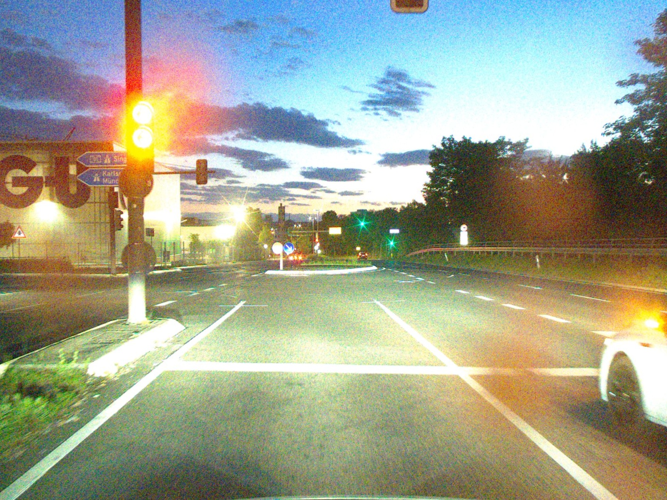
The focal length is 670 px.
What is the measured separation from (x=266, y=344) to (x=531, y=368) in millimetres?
3871

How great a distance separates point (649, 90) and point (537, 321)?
81.9 ft

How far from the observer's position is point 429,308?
16847mm

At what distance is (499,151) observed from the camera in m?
66.8

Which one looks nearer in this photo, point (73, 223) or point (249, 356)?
point (249, 356)

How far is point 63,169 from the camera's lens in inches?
2593

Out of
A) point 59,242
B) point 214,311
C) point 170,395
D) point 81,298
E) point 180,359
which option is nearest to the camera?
point 170,395

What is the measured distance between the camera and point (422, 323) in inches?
531

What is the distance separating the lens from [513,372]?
8.31 meters

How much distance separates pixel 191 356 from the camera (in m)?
8.98

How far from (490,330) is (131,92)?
7.54m

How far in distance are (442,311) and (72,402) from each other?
11212 mm

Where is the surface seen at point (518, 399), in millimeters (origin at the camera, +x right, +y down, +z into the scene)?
(1839, 1414, 6707)

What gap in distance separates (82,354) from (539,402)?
17.6ft

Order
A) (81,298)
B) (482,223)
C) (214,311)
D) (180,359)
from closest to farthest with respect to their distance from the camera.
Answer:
1. (180,359)
2. (214,311)
3. (81,298)
4. (482,223)

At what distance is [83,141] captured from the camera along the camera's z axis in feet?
217

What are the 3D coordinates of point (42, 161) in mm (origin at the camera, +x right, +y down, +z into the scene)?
(-28645, -8282, 66109)

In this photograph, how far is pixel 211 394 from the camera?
22.4ft

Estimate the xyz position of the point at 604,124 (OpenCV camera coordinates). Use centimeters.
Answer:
(1379, -610, 3434)

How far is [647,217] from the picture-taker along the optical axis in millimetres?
35865

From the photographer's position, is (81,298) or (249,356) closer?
(249,356)

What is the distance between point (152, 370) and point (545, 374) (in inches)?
186
